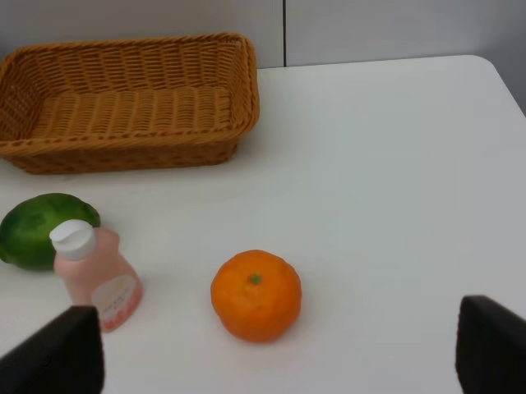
What's the along-axis gap between the gripper tips and the pink bottle at pixel (99,277) (cm)? Tell me briefly.
Estimated 22.9 centimetres.
Teleop check — nudging the hand 30 centimetres forward, would it still be short of the orange at pixel (256,287)? Reply YES or NO.
NO
The green round fruit at pixel (26,248) is on the left or the right of the end effector? Tell me briefly.
Left, judging by the image.
what's the side-to-side gap from the fingers to the orange at pixel (256,287)
Give it in cm. Tell me briefly.
Maybe 0.2 centimetres to the left.
What's the approach-axis offset to the green round fruit at pixel (26,248) from the fingertips (cm)? Tell me briefly.
Looks like 28.3 centimetres.
State whether the pink bottle at pixel (99,277) appears left or right of the gripper. Tell me briefly.
The pink bottle at pixel (99,277)? left.
